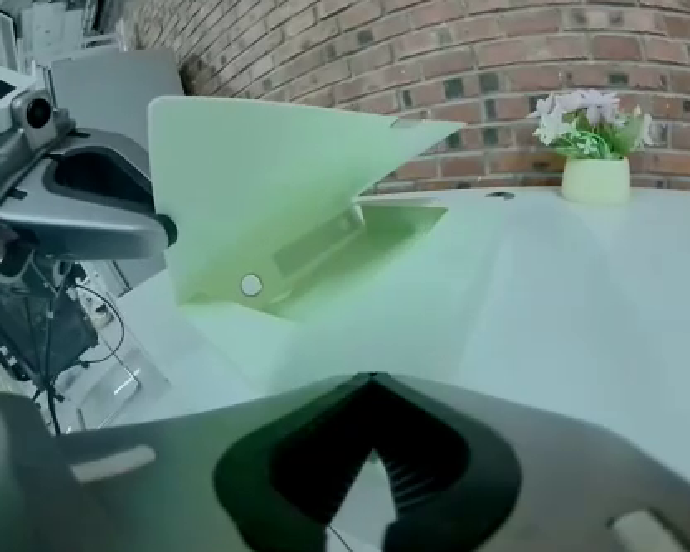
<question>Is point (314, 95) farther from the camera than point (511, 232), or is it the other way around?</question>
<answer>Point (314, 95) is deeper.</answer>
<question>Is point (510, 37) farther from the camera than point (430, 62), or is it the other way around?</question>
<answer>Point (430, 62) is deeper.</answer>
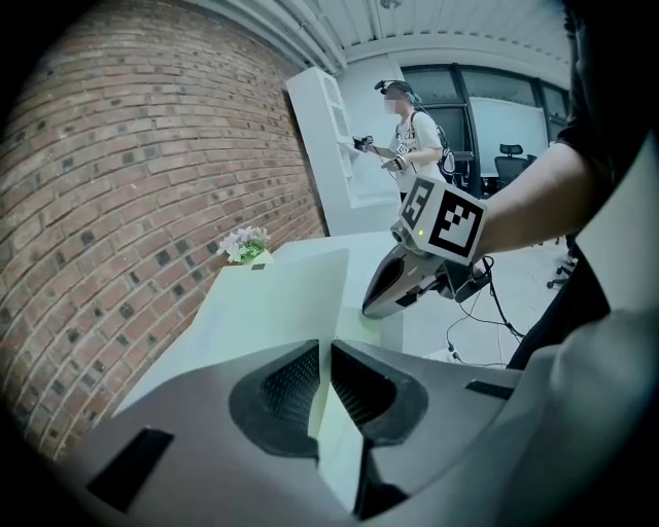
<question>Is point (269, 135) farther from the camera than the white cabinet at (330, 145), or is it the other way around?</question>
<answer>The white cabinet at (330, 145) is deeper.</answer>
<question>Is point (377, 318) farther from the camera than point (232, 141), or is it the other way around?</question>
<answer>Point (232, 141) is deeper.</answer>
